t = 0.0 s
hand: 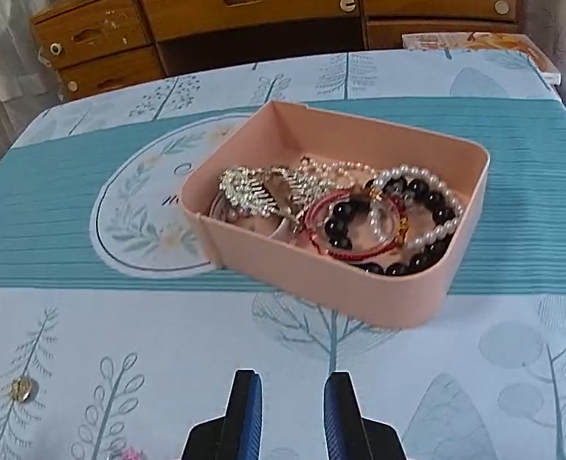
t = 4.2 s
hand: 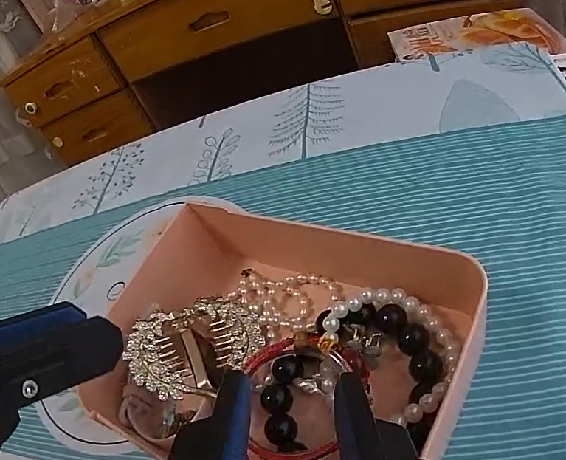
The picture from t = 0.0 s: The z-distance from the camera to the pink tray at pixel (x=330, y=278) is 236 millimetres.
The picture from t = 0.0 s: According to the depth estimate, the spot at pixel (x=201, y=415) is 228 millimetres from the camera.
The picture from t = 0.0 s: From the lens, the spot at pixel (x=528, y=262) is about 254 millimetres away.
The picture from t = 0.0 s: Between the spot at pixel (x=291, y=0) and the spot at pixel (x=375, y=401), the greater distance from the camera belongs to the spot at pixel (x=291, y=0).
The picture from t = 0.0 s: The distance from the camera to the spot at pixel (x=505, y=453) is 179 millimetres.
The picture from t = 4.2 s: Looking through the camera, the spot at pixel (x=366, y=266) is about 217 millimetres away.
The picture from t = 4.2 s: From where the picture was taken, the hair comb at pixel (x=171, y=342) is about 220 millimetres away.
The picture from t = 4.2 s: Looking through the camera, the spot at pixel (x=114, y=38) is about 860 millimetres away.
